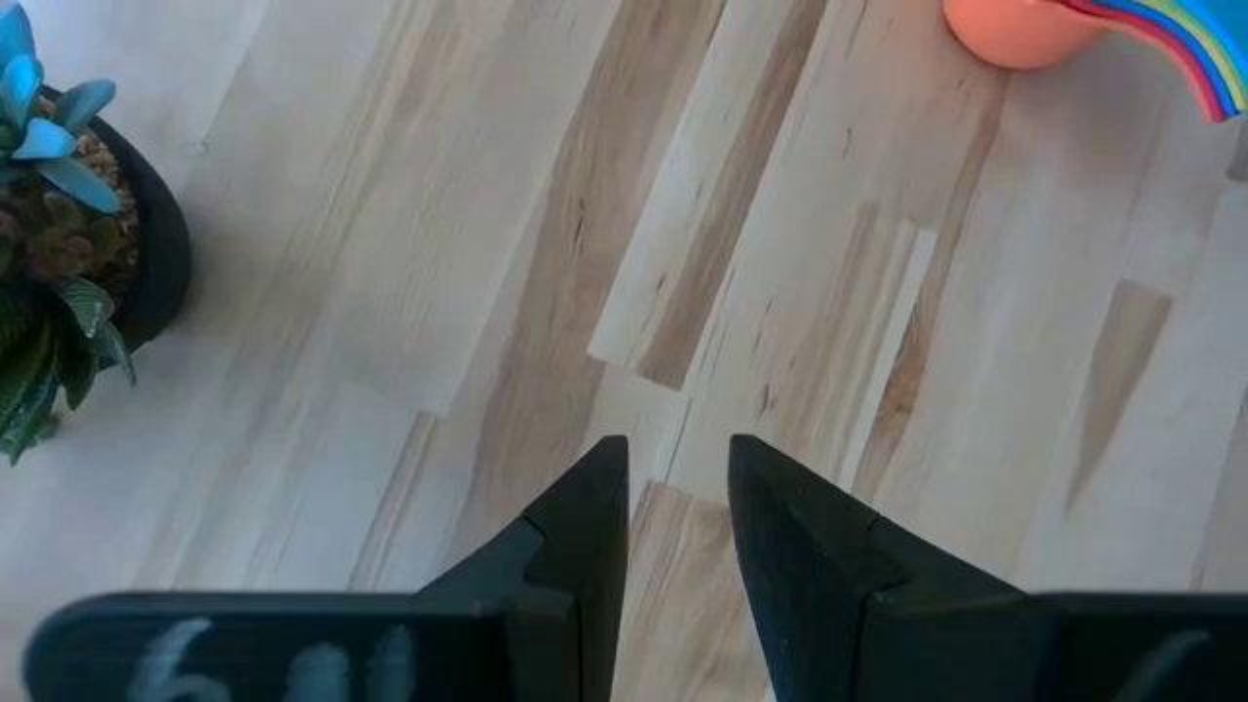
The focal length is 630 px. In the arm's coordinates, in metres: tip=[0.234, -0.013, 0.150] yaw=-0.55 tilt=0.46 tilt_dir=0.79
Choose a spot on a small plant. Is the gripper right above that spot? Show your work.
Small plant: at (63, 340)
Where the gripper would land: (610, 437)
Gap right in the picture: about -0.162 m
Gap up in the picture: about 0.029 m
Picture right, in the arm's axes = (cos(yaw), sin(yaw)) = (cos(-0.55), sin(-0.55)) = (0.853, -0.523)
Picture up, in the arm's axes = (-sin(yaw), cos(yaw)) = (0.523, 0.853)
Move = gap right * picture right + gap up * picture up = -0.162 * (0.853, -0.523) + 0.029 * (0.523, 0.853) = (-0.123, 0.109) m
New position = tip + move = (0.234, -0.013) + (-0.123, 0.109) = (0.111, 0.096) m
Length of the move = sqrt((-0.123)^2 + 0.109^2) = 0.164 m
Lined up (within 0.02 m)? 0.164 >= 0.02, so no
